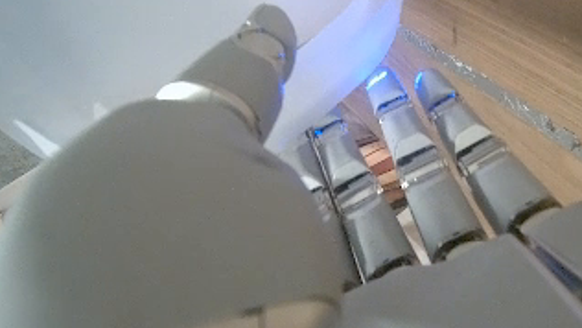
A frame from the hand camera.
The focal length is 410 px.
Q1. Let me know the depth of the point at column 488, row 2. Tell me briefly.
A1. In this image, the depth of the point at column 488, row 2 is roughly 11.2 in.

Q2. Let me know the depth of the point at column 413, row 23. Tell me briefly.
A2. In this image, the depth of the point at column 413, row 23 is roughly 15.7 in.

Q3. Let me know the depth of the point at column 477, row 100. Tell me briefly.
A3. In this image, the depth of the point at column 477, row 100 is roughly 14.2 in.

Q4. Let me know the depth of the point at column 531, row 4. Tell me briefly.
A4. In this image, the depth of the point at column 531, row 4 is roughly 9.7 in.

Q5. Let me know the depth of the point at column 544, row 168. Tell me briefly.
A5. In this image, the depth of the point at column 544, row 168 is roughly 12.5 in.

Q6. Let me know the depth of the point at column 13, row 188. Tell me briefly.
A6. In this image, the depth of the point at column 13, row 188 is roughly 40.8 in.

